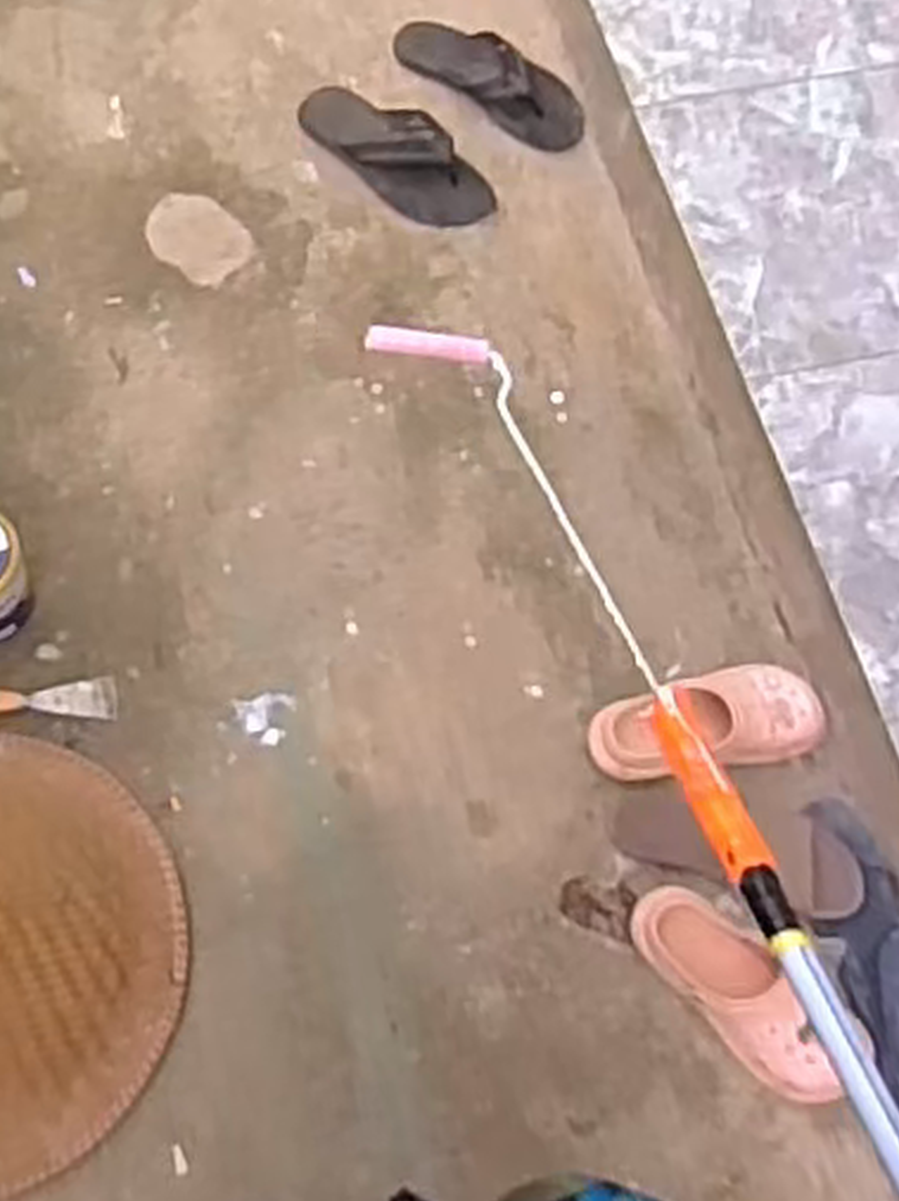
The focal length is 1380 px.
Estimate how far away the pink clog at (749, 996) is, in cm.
131.7
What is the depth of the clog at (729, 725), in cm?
143.3
